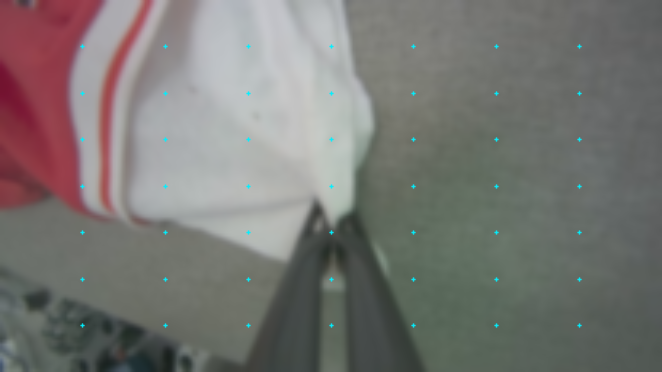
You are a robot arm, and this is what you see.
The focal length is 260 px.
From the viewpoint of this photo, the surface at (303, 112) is 87 millimeters away.
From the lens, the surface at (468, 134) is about 87 millimeters away.
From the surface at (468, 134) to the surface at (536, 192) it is 30 millimeters.
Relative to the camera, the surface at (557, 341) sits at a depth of 89 millimeters.
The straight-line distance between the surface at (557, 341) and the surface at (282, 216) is 116 millimeters.
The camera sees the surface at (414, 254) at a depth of 96 millimeters.
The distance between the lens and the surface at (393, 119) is 91 millimeters.
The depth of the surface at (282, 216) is 106 millimeters.
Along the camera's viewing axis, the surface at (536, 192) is 84 millimeters out.
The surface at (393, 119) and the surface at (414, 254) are 52 millimeters apart.
